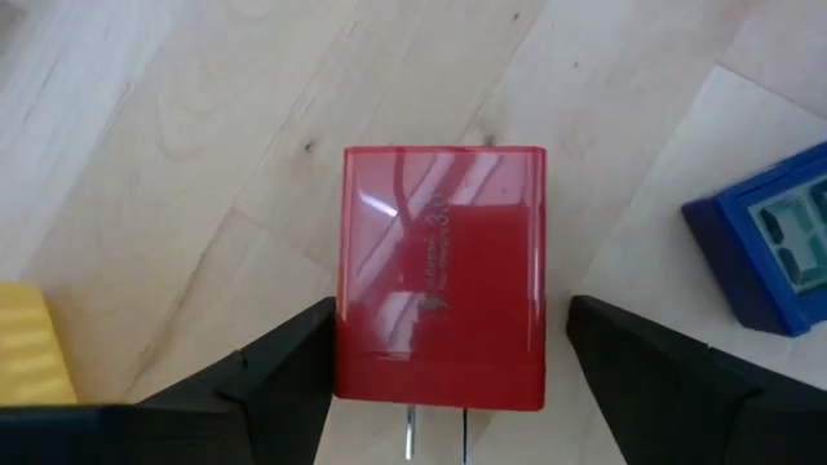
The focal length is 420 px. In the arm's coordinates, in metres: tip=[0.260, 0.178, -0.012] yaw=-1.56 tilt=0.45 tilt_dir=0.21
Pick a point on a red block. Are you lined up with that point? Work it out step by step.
Red block: at (439, 277)
Spot straight below the gripper: (455, 310)
Gap right in the picture ≈ -0.003 m
Gap up in the picture ≈ 0.008 m
Picture right, in the arm's axes = (cos(yaw), sin(yaw)) = (cos(-1.56), sin(-1.56)) = (0.011, -1.000)
Picture up, in the arm's axes = (-sin(yaw), cos(yaw)) = (1.000, 0.011)
Move = gap right * picture right + gap up * picture up = -0.003 * (0.011, -1.000) + 0.008 * (1.000, 0.011) = (0.008, 0.003) m
Goal = tip + move = (0.260, 0.178) + (0.008, 0.003) = (0.268, 0.181) m
Distance to move = sqrt(0.008^2 + 0.003^2) = 0.009 m
Lined up (within 0.02 m)? 0.009 < 0.02, so yes
